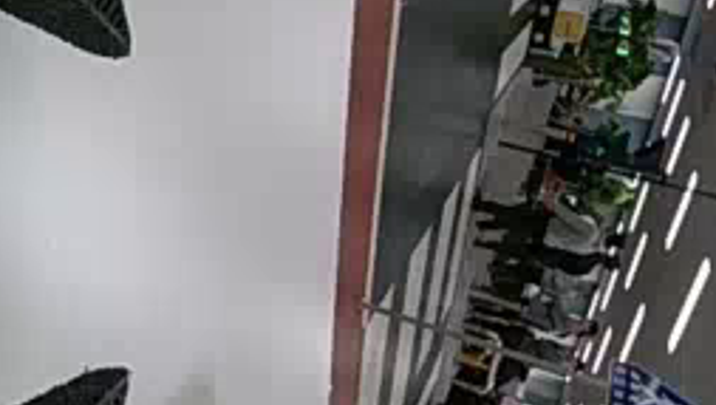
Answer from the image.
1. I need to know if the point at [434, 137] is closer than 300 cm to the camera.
No.
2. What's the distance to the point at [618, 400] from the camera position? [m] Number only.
3.180
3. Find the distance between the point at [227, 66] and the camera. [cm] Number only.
40.1
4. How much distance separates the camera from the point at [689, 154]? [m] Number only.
8.084
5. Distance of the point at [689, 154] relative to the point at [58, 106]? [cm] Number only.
907.1
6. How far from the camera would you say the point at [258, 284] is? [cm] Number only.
52.8
